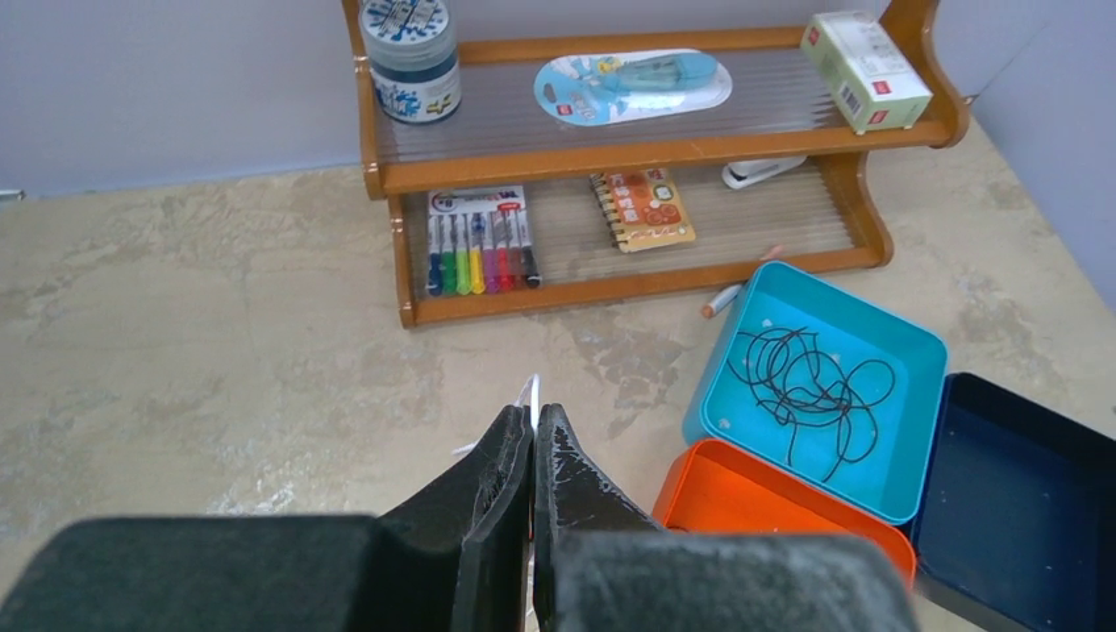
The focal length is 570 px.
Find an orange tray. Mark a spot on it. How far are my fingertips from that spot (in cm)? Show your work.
Where the fingertips would meet: pixel (536, 417), depth ≈ 14.8 cm
Orange tray: pixel (731, 494), depth ≈ 48.2 cm
Forward = object depth - fingertip depth = 48.2 - 14.8 = 33.4 cm
Right of the fingertips ≈ 14.8 cm
Down from the fingertips ≈ 12.3 cm
Total distance = √(forward² + right² + down²) = √(33.4² + 14.8² + 12.3²) = 38.5 cm
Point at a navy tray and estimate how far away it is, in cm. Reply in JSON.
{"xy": [1012, 529], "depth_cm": 49.2}
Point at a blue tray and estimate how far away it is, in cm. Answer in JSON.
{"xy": [792, 302], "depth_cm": 56.4}
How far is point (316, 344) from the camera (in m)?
0.511
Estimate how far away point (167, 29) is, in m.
0.444
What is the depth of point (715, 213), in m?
0.612
